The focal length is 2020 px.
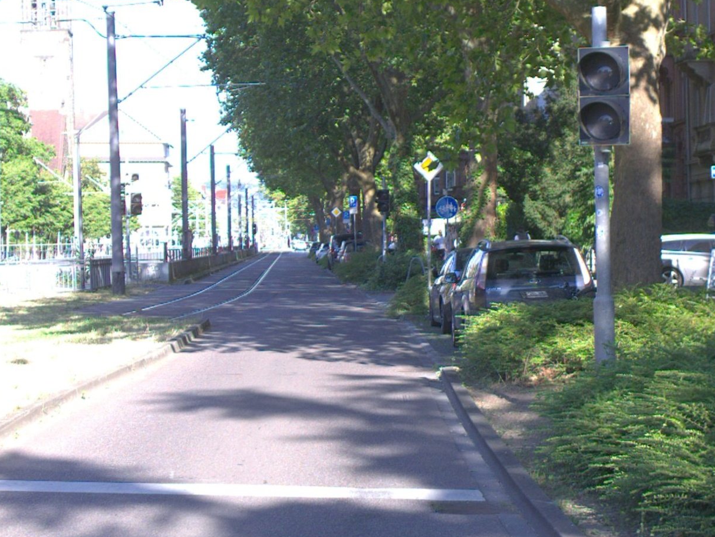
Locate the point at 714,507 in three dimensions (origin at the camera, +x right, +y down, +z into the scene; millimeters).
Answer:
(1689, 1125, 9606)

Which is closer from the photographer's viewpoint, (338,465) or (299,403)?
(338,465)

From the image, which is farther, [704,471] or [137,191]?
[137,191]

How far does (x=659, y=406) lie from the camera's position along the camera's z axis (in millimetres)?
11832

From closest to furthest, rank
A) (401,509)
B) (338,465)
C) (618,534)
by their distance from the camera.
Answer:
(618,534)
(401,509)
(338,465)

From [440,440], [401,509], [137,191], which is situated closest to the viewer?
[401,509]

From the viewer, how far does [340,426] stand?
1582 centimetres

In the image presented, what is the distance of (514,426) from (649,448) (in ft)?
16.6

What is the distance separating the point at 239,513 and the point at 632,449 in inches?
95.2

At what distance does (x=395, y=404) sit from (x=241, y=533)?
7541mm

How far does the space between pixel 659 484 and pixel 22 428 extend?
5802 millimetres

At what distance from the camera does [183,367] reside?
21992mm

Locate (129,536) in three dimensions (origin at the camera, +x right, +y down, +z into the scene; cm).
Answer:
(-116, 135, 1024)

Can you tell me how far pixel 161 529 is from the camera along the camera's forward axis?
10567 millimetres

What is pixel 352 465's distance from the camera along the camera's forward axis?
13545mm

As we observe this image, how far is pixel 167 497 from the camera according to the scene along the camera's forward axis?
11665 mm

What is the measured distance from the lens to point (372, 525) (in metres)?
10.7

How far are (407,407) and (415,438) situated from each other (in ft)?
7.37

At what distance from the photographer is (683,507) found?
971 cm

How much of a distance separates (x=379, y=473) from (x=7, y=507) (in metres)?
2.82

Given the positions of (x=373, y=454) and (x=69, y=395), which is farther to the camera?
(x=69, y=395)

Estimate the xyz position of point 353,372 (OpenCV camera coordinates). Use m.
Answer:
(-0.05, 1.12, 21.89)

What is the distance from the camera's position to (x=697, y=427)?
9854 millimetres
